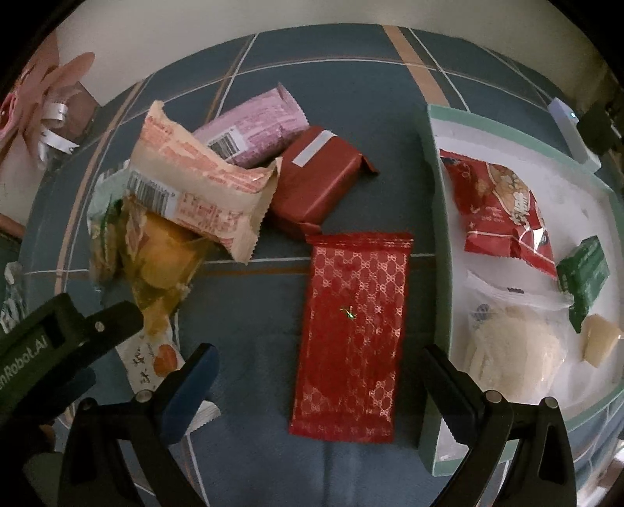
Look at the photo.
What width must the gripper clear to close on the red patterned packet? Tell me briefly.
About 54 millimeters.
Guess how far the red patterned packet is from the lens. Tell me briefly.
It's roughly 125 millimeters from the lens.
